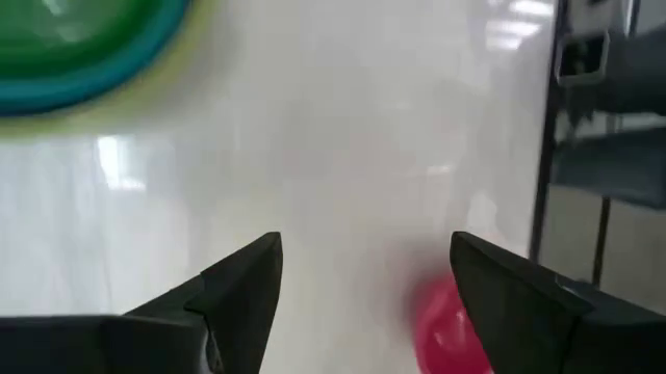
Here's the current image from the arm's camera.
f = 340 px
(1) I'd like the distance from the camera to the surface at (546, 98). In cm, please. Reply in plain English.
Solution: The range from the camera to the surface at (546, 98) is 37 centimeters.
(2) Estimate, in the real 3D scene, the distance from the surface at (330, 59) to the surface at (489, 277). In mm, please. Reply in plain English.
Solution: The straight-line distance between the surface at (330, 59) and the surface at (489, 277) is 232 millimeters.
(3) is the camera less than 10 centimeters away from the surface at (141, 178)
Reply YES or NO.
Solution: NO
